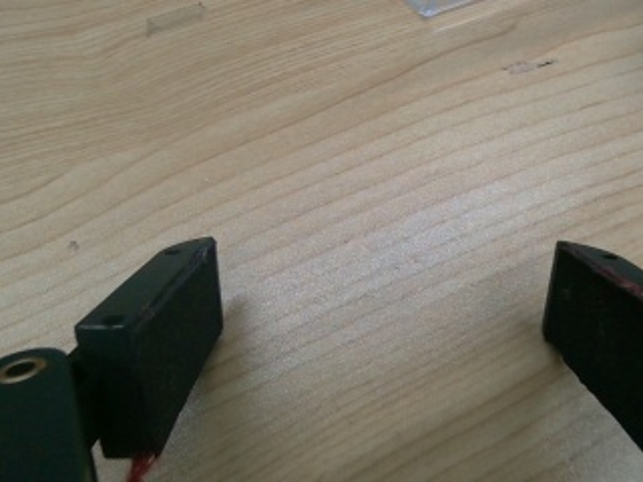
Input: Camera-wise, point (587,25) or point (503,368), which is closer?
1: point (503,368)
2: point (587,25)
Output: 1: point (503,368)
Input: If I'm looking through this camera, how far away is point (39,61)?
1: 3.3 inches
2: 1.6 inches
3: 6.5 inches
4: 0.8 inches
Output: 3: 6.5 inches
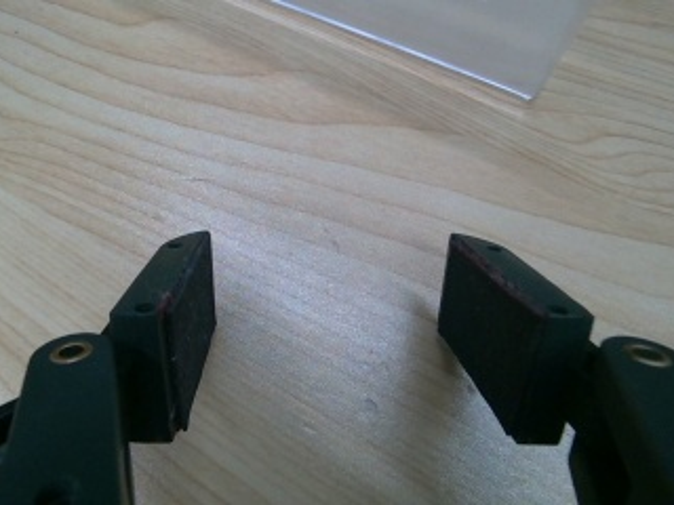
Input: Camera-wise, point (458,312) or point (567,316), which is closer?
1: point (458,312)
2: point (567,316)
Output: 2: point (567,316)
Input: If I'm looking through this camera, how far away is point (538,89)?
1: 6.4 inches
2: 10.4 inches
3: 16.9 inches
Output: 1: 6.4 inches
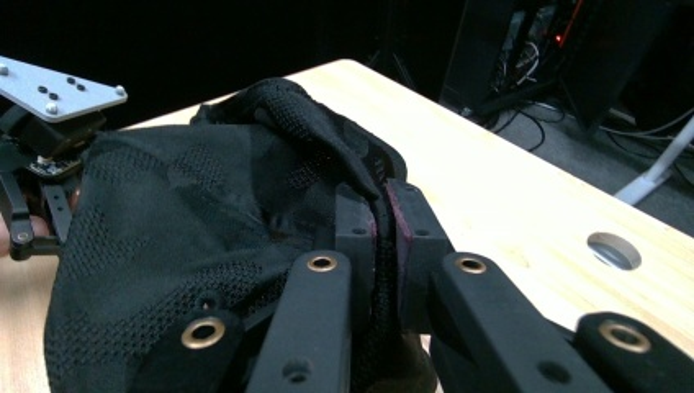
Input: Camera-wise, point (560,362) or point (244,18), which is closer?
1: point (560,362)
2: point (244,18)
Output: 1: point (560,362)
Input: If I'm looking through this camera, how far away is point (247,54)?
1: 46.9 inches
2: 96.4 inches
Output: 1: 46.9 inches
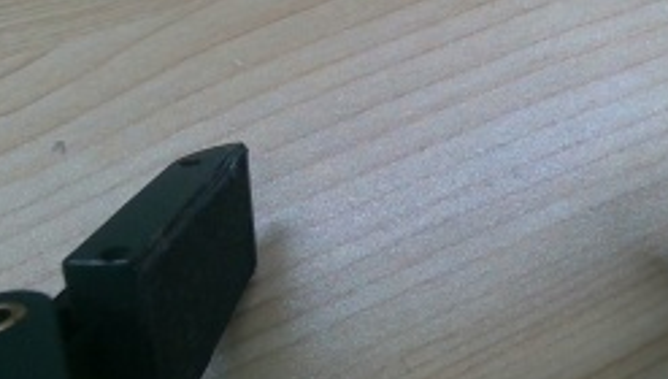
Input: Camera-wise, point (645,364) or point (623,69), which is closer?
1: point (623,69)
2: point (645,364)
Output: 2: point (645,364)
Input: If I'm looking through this camera, how far away is point (382,58)?
1: 5.9 inches
2: 2.8 inches
Output: 1: 5.9 inches
